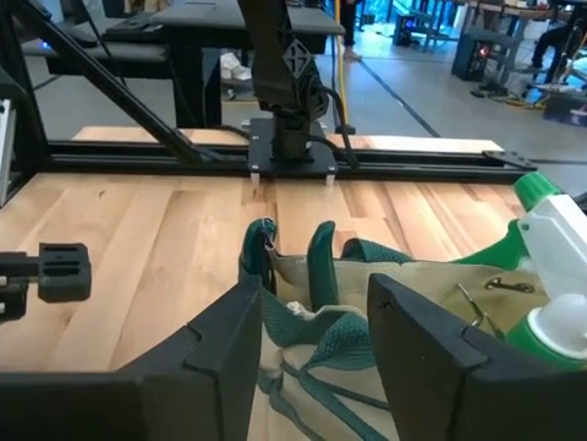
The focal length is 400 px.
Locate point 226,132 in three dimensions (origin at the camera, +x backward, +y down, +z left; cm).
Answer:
(-68.5, -15.2, 11.7)

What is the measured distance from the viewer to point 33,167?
0.529 meters

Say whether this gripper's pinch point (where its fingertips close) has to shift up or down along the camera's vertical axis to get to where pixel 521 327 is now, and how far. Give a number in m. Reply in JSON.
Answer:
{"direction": "down", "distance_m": 0.030}

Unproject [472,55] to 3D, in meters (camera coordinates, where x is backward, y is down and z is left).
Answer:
(-4.248, -1.752, -1.903)

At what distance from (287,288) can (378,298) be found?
9.3 cm

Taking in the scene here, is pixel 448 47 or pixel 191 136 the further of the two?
pixel 448 47

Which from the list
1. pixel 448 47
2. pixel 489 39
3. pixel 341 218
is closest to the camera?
pixel 341 218

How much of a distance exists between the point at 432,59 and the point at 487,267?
5695 mm

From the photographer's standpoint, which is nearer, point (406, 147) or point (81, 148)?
point (81, 148)

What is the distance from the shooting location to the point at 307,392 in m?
0.161

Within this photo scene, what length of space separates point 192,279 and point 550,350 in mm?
295

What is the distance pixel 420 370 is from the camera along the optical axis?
3.02 inches

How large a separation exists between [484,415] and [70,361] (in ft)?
1.040

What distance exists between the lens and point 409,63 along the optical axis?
195.78 inches

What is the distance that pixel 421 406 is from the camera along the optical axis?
0.250 ft

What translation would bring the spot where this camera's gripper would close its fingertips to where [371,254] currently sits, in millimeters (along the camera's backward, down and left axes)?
(-87, -2, -31)

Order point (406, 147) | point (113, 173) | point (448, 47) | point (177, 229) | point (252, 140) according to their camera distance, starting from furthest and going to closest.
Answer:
point (448, 47), point (406, 147), point (252, 140), point (113, 173), point (177, 229)

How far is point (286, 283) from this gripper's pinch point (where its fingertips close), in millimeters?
78

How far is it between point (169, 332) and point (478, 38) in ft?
15.517

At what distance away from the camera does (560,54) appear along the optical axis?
3.647 m

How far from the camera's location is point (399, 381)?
8.5 centimetres

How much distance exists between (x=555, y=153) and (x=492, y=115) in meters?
0.787

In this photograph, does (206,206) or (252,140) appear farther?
(252,140)

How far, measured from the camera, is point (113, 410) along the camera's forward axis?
34 millimetres

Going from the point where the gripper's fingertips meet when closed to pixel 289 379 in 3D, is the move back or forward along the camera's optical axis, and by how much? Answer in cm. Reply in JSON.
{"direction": "forward", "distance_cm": 5.9}

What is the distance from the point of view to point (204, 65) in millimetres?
968

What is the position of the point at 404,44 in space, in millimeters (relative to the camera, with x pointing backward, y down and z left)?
(-5387, -2379, -1493)
